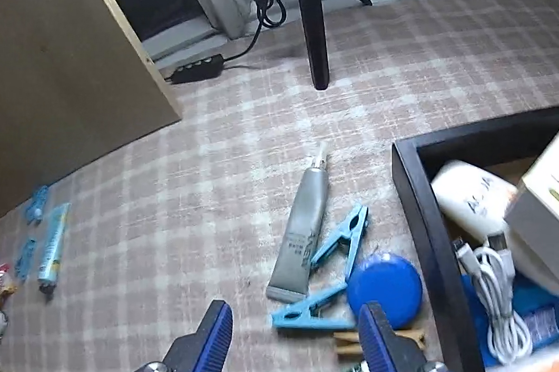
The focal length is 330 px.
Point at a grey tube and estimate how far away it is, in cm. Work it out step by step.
Position in the image: (288, 280)
Endpoints: (283, 301), (326, 162)
Size in pixels = sqrt((326 - 283)^2 + (301 - 162)^2) = 145 px
True size: about 10.8 cm
Depth = focal length * true size / size in pixels = 330 * 10.8 / 145 = 24.6 cm
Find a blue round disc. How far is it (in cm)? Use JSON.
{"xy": [385, 278], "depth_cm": 19.9}
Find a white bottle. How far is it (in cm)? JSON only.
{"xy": [473, 197], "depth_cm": 17.9}
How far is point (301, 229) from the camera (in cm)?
23.1
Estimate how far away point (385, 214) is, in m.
0.228
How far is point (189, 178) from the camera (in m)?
0.283
